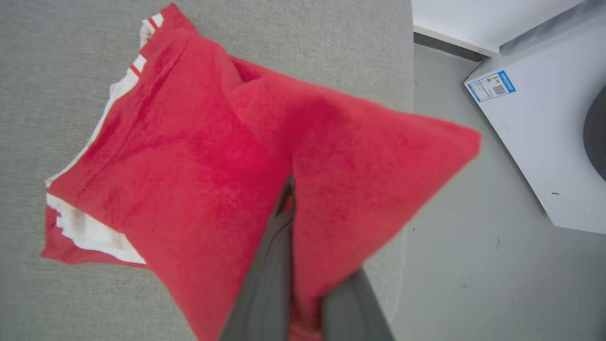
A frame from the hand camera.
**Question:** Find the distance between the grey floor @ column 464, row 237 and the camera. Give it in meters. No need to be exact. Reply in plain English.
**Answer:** In this image, the depth of the grey floor @ column 464, row 237 is roughly 0.69 m.

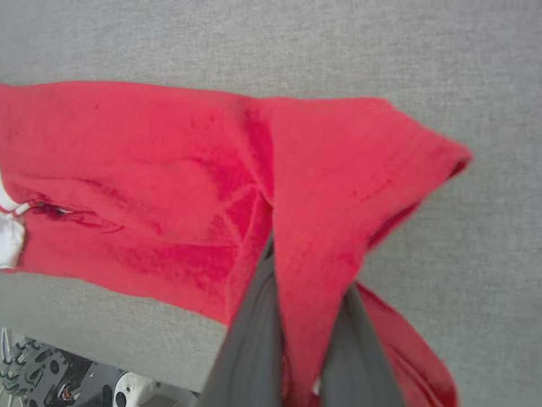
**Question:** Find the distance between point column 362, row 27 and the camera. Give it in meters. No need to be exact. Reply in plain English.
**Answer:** In this image, the depth of point column 362, row 27 is roughly 0.15 m.

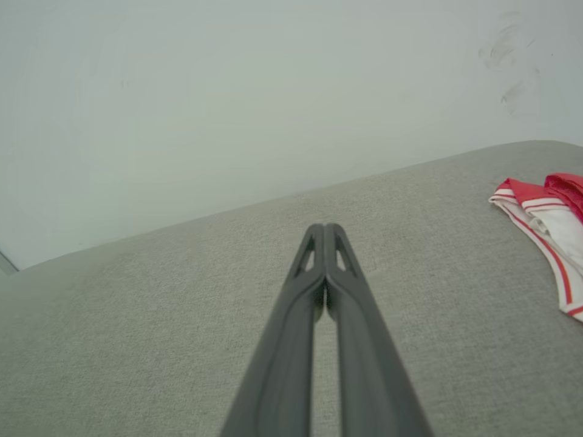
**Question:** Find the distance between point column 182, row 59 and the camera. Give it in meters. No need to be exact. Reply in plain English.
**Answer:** In this image, the depth of point column 182, row 59 is roughly 0.60 m.

